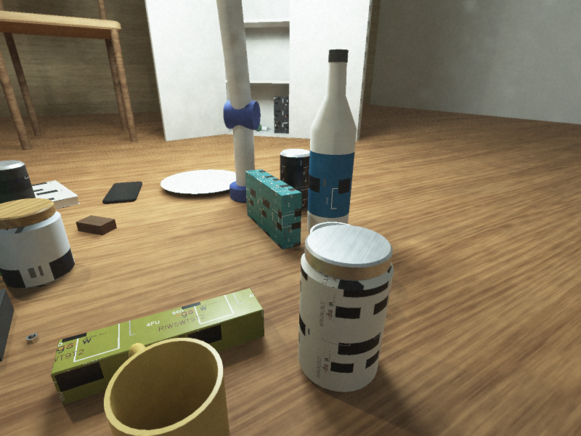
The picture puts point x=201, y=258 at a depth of 50 centimeters.
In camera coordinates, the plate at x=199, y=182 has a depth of 85 centimeters.
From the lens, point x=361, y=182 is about 88 centimeters away.
